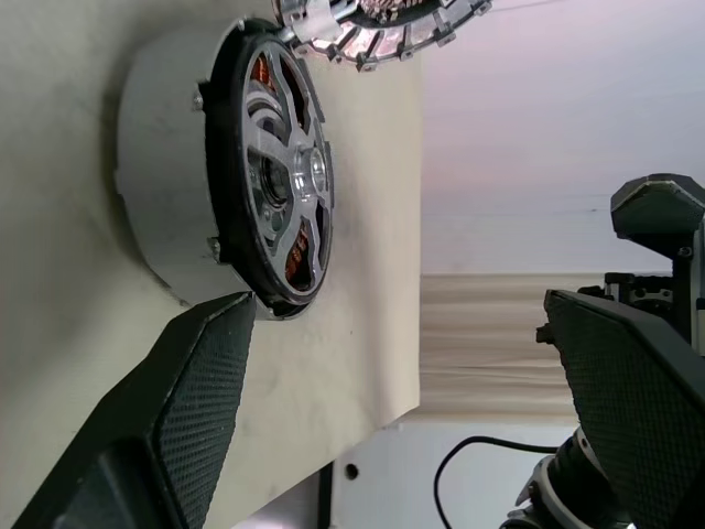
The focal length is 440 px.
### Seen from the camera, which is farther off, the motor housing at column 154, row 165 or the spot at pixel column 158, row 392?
That's the motor housing at column 154, row 165.

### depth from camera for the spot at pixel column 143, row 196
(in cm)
About 9.7 cm from the camera.

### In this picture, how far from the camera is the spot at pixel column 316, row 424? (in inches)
Roughly 9.4 in.

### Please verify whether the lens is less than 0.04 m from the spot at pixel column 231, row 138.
No.

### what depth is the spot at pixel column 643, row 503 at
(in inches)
2.7 in, roughly.

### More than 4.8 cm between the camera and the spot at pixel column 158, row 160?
Yes.

